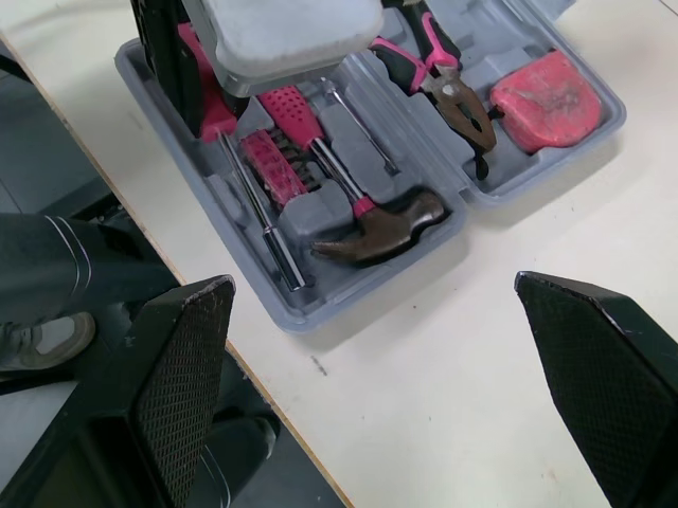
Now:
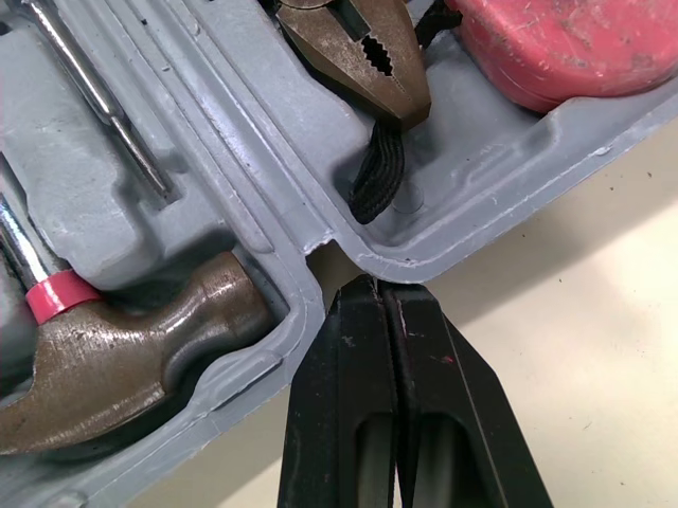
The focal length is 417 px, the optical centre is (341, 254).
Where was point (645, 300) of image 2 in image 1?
[570, 246]
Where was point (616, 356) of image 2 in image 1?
[559, 271]
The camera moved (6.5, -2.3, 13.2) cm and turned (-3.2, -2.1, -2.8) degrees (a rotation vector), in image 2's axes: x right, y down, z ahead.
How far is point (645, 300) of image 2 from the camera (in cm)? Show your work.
In image 1: (570, 246)
Lens distortion: small
With the camera's turn undone = (570, 246) rotated by (3.2, 2.1, 2.8) degrees = (591, 234)
Disparity in y = 234 - 300 = -66 px
Pixels from centre = 234 - 254 = -20 px
Depth = (focal length · move down - pixels from centre · move ahead) / disparity = (417 · (-2.3) - (-20) · 13.2) / (-66) = (-959.1 - (-264)) / (-66) = -695.1 / (-66) = 10.5 cm
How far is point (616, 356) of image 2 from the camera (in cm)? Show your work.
In image 1: (559, 271)
Lens distortion: small
With the camera's turn undone = (559, 271) rotated by (3.2, 2.1, 2.8) degrees = (578, 259)
Disparity in y = 259 - 356 = -97 px
Pixels from centre = 259 - 254 = 5 px
Depth = (focal length · move down - pixels from centre · move ahead) / disparity = (417 · (-2.3) - 5 · 13.2) / (-97) = (-959.1 - 66) / (-97) = -1025.1 / (-97) = 10.6 cm
